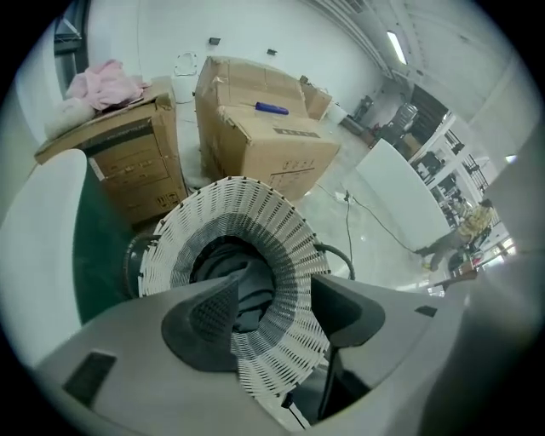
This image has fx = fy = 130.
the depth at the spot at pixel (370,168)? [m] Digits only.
1.546

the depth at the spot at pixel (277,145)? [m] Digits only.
0.402

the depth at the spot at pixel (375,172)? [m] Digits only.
1.513

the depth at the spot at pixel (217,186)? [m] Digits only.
0.293

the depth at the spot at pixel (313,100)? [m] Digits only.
2.265

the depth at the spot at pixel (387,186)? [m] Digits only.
1.413

